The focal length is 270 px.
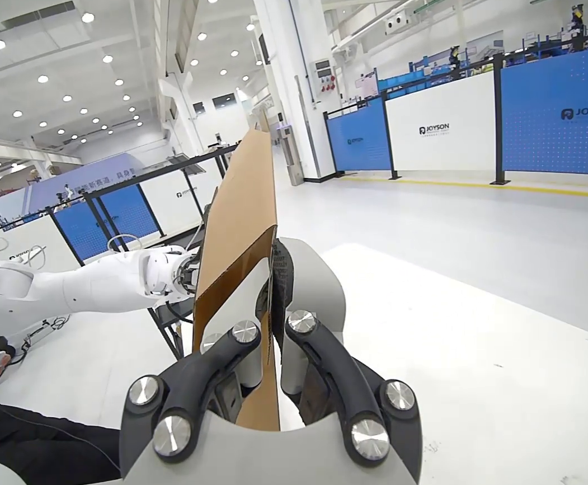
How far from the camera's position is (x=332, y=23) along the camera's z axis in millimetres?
5366

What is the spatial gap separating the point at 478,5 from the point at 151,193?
556.4 centimetres

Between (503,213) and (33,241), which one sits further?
(33,241)

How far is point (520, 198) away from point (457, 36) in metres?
3.523

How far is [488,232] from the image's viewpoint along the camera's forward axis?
204.9cm

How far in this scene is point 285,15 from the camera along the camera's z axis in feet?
11.499

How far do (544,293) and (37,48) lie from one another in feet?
21.370

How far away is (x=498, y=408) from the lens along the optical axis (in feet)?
1.082

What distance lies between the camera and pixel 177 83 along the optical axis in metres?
5.142

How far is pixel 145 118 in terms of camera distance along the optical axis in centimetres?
566.6

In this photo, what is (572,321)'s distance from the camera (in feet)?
3.839

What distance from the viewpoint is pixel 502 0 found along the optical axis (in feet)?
11.625

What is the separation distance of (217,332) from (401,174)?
442.6 centimetres

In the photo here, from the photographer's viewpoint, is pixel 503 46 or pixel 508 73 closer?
pixel 508 73

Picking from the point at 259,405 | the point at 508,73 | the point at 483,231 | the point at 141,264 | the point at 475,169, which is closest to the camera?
the point at 259,405

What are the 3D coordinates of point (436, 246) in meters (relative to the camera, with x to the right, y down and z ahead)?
(1.090, 0.028, 2.091)

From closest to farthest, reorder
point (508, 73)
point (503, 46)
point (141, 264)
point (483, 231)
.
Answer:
point (141, 264), point (483, 231), point (508, 73), point (503, 46)

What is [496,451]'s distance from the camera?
0.942 feet

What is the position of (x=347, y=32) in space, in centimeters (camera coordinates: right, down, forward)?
(105.5, -429.2, 539.3)

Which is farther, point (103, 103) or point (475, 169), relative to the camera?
point (103, 103)

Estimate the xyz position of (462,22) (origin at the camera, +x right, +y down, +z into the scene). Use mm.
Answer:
(2666, -3484, 4074)

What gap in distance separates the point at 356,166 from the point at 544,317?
14.097ft

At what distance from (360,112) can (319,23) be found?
1.291 meters
